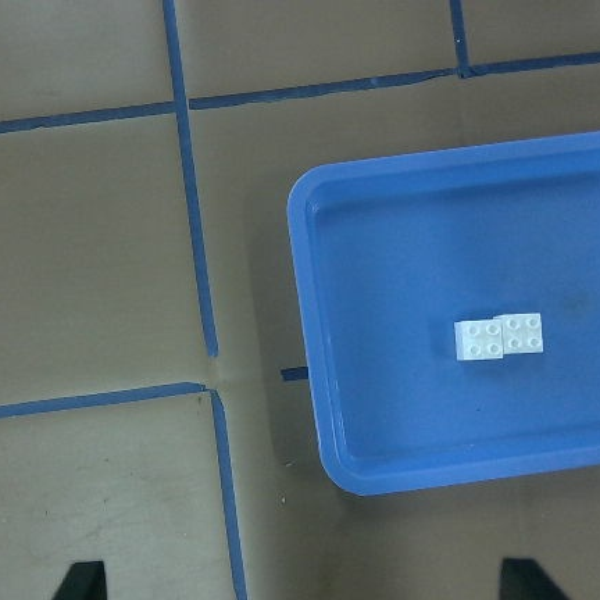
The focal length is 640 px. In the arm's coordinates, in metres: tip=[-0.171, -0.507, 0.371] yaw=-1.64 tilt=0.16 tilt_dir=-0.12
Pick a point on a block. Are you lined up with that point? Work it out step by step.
Block: at (479, 336)
Going straight down, the gripper lands at: (268, 430)
Offset right in the image ≈ 0.171 m
Offset up in the image ≈ 0.075 m
Image right, in the arm's axes = (cos(yaw), sin(yaw)) = (cos(-1.64), sin(-1.64)) = (-0.069, -0.998)
Image up, in the arm's axes = (-sin(yaw), cos(yaw)) = (0.998, -0.069)
Move = offset right * image right + offset up * image up = 0.171 * (-0.069, -0.998) + 0.075 * (0.998, -0.069) = (0.063, -0.176) m
New position = tip + move = (-0.171, -0.507) + (0.063, -0.176) = (-0.108, -0.683) m
Distance to move = sqrt(0.063^2 + (-0.176)^2) = 0.187 m
Lined up (within 0.02 m)? 0.187 >= 0.02, so no
